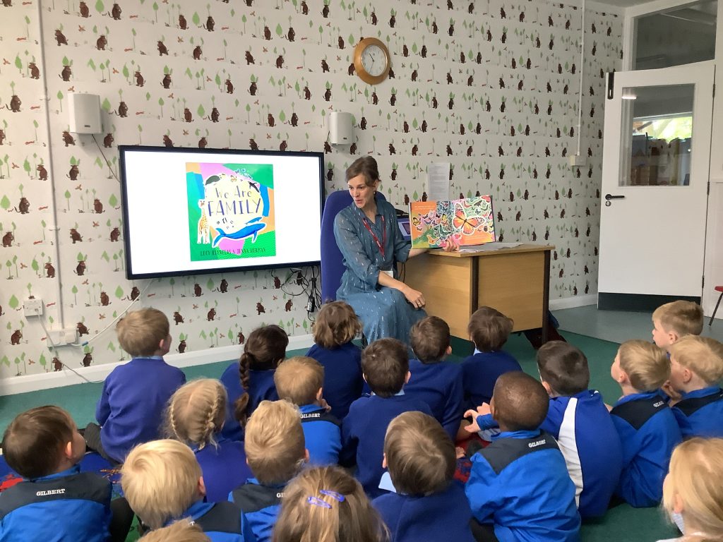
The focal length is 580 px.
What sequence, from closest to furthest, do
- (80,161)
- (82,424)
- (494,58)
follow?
(82,424)
(80,161)
(494,58)

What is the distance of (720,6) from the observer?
4883 millimetres

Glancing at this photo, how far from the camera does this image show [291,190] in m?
4.03

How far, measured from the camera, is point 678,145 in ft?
17.4

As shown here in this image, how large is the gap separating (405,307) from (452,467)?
183 cm

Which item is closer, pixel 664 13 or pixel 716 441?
pixel 716 441

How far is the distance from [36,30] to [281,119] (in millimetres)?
1522

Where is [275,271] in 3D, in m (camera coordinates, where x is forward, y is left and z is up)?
(4.16, 0.62, 0.00)

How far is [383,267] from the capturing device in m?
3.28

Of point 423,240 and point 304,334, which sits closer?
point 423,240

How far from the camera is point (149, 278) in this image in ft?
12.0

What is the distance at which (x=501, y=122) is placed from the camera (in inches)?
199

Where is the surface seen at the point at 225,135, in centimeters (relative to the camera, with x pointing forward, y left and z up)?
(387, 91, 91)

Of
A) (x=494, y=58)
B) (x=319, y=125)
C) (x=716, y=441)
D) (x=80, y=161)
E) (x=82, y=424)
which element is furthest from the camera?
(x=494, y=58)

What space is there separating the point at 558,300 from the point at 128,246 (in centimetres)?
397

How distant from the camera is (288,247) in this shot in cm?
407

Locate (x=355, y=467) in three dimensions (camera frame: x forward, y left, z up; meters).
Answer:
(2.11, 0.02, -0.72)

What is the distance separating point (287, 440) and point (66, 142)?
9.23 ft

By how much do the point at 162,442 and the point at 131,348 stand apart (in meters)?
1.07

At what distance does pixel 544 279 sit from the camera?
12.2 ft

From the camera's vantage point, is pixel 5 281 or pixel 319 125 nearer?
pixel 5 281

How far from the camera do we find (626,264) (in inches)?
216

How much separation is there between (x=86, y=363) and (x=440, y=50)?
349 centimetres
